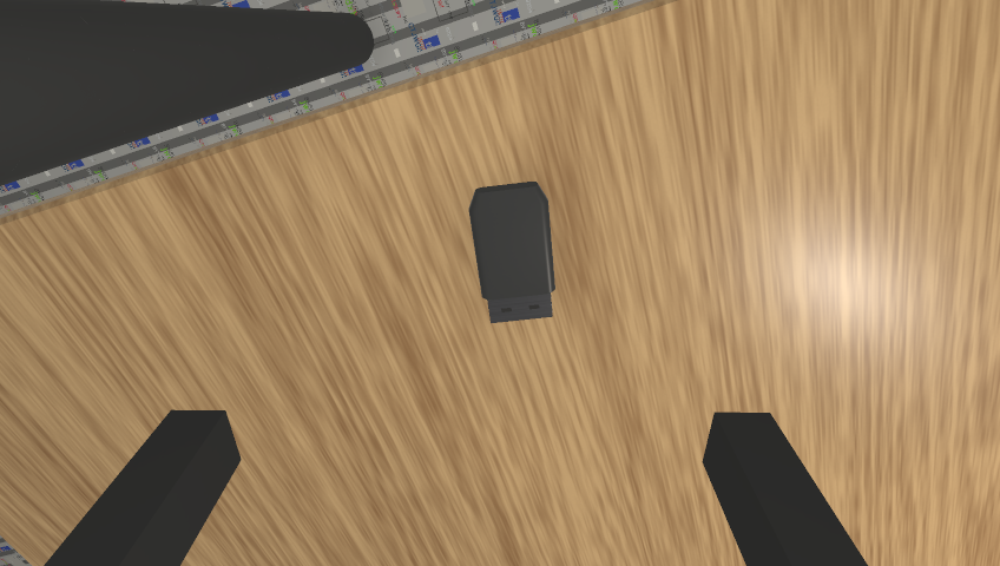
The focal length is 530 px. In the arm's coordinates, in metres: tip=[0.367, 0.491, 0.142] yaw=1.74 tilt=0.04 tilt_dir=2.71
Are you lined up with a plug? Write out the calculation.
Plug: pixel (513, 250)
Going straight down, the gripper lands at: (479, 262)
Offset right in the image ≈ 0.012 m
Offset up in the image ≈ 0.005 m
Image right, in the arm's axes = (cos(yaw), sin(yaw)) = (cos(1.74), sin(1.74)) = (-0.168, 0.986)
Image up, in the arm's axes = (-sin(yaw), cos(yaw)) = (-0.986, -0.168)
Move = offset right × image right + offset up × image up = 0.012 × (-0.168, 0.986) + 0.005 × (-0.986, -0.168) = (-0.007, 0.011) m
New position = tip + move = (0.367, 0.491) + (-0.007, 0.011) = (0.360, 0.502) m
Length of the move = √((-0.007)² + 0.011²) = 0.013 m
Lined up (within 0.02 m)? 0.013 < 0.02, so yes
